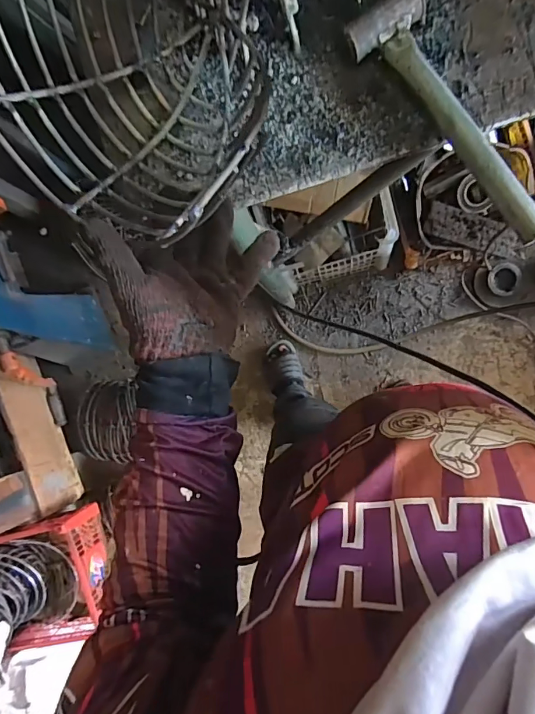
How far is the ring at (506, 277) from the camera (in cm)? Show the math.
Opposite edges: (504, 261), (504, 297)
True size ≈ 9.9 cm
Size in the image = 297 - 261 = 36 px
Focal length ≈ 450 px
Depth = focal length * true size / size in the image = 450 * 9.9 / 36 = 123.8 cm
